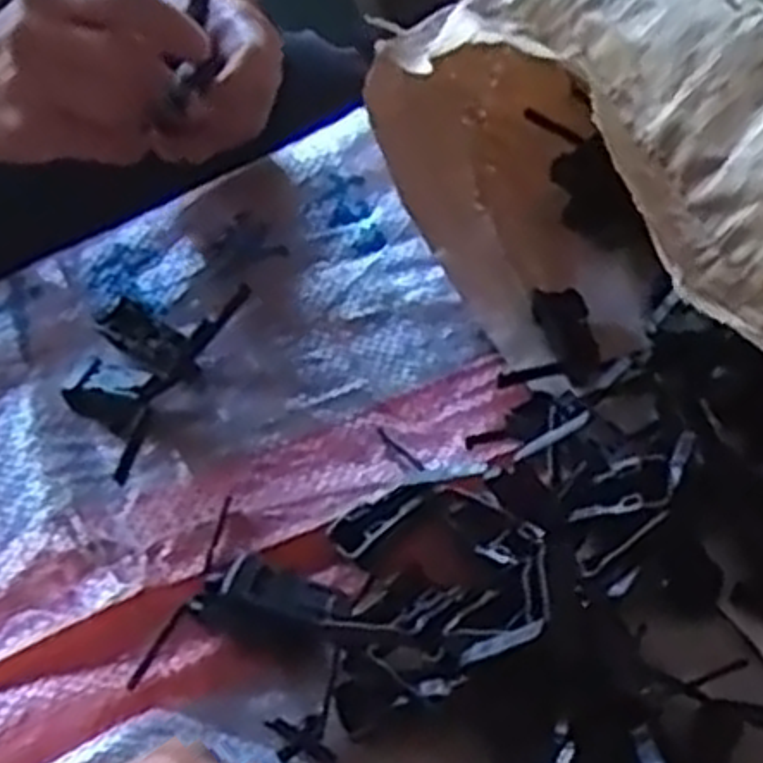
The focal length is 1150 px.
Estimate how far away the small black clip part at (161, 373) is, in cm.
48.6
